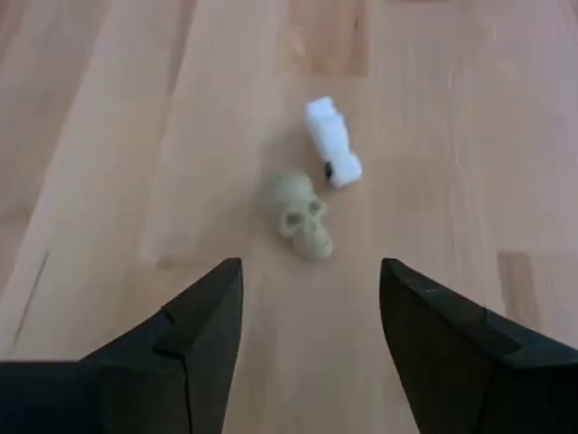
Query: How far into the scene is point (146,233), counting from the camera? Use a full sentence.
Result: Looking through the camera, point (146,233) is about 147 millimetres away.
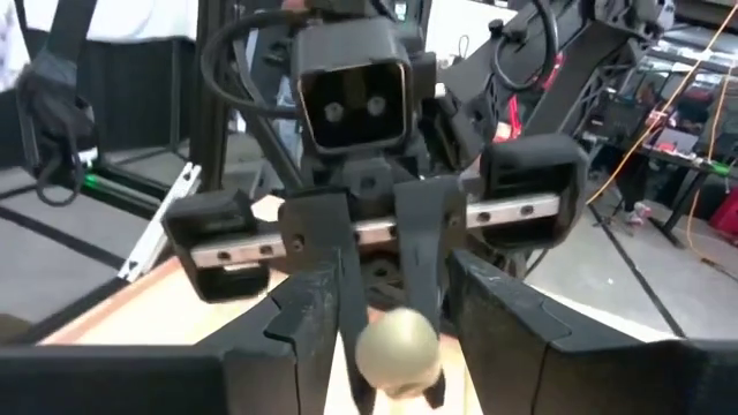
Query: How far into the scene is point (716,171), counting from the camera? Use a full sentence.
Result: Looking through the camera, point (716,171) is about 3186 millimetres away.
